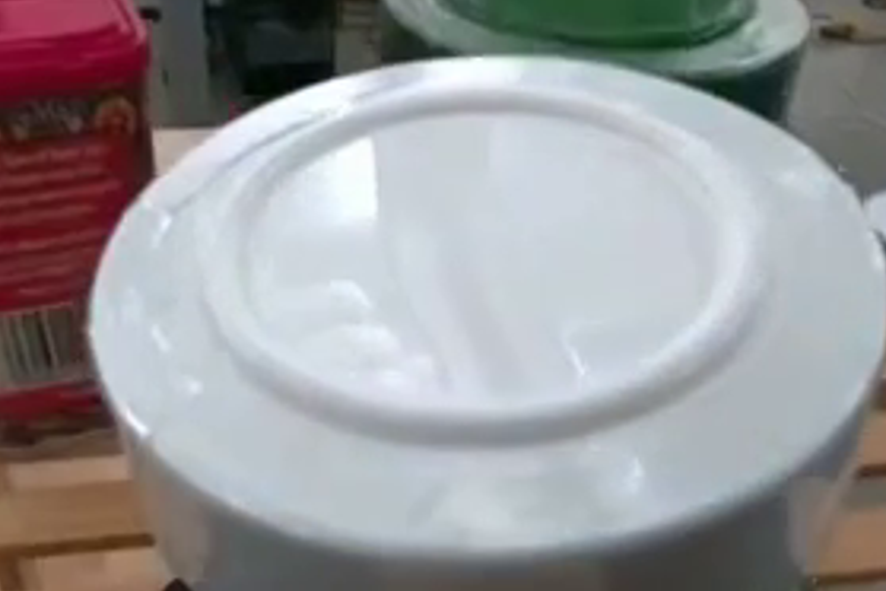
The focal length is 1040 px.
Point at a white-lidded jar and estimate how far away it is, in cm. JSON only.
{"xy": [490, 297], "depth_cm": 6.2}
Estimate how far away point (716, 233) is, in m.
0.065
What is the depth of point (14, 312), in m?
0.189
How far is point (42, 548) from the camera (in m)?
0.190
